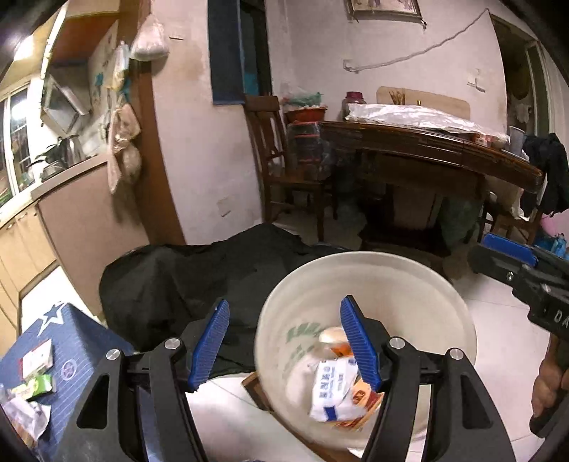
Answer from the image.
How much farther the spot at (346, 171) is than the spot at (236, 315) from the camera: 79.0 cm.
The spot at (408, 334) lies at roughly 28.7 cm from the camera.
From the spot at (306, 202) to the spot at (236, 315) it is 120.8 cm.
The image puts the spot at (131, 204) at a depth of 89.6 cm.
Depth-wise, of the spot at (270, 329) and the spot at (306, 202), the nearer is the spot at (270, 329).
